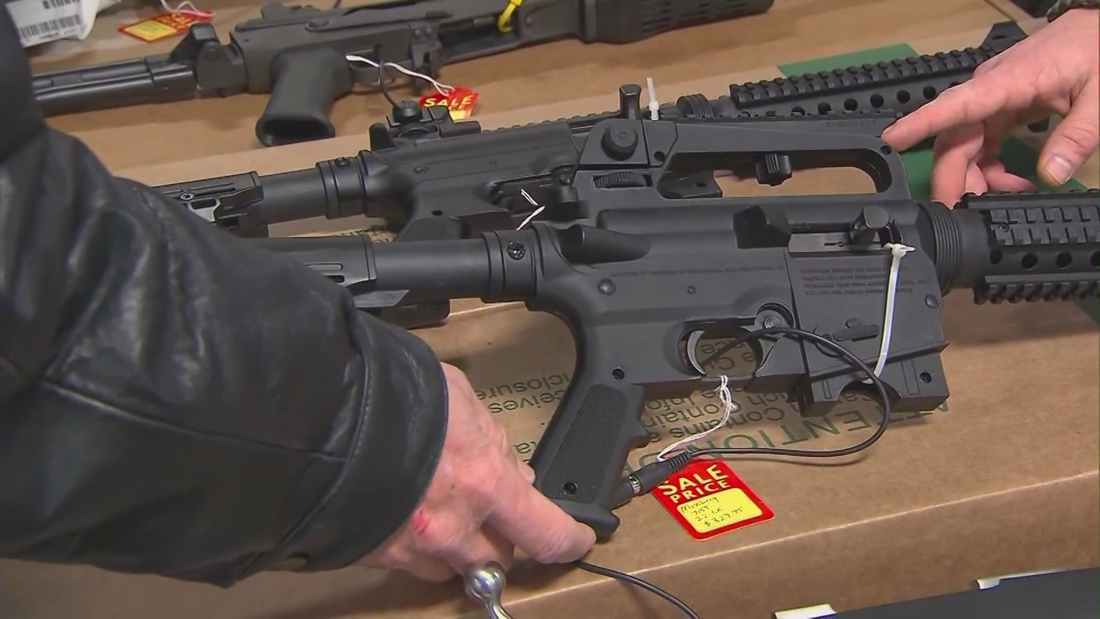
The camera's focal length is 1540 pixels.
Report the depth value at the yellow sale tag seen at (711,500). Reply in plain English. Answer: The distance between the lens and the yellow sale tag seen at (711,500) is 96.0 centimetres.
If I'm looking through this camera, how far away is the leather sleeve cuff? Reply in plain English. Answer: The camera sees the leather sleeve cuff at a depth of 78.6 centimetres.
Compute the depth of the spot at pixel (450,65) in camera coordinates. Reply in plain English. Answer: Measured from the camera, the spot at pixel (450,65) is 142.0 centimetres away.
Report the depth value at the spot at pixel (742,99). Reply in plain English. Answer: The spot at pixel (742,99) appears at a camera distance of 122.7 centimetres.
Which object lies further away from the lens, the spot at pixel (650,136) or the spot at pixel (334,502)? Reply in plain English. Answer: As for the spot at pixel (650,136) and the spot at pixel (334,502), the farther away is the spot at pixel (650,136).
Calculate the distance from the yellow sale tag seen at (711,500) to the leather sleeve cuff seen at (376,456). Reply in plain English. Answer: The distance from the yellow sale tag seen at (711,500) to the leather sleeve cuff seen at (376,456) is 26.1 centimetres.
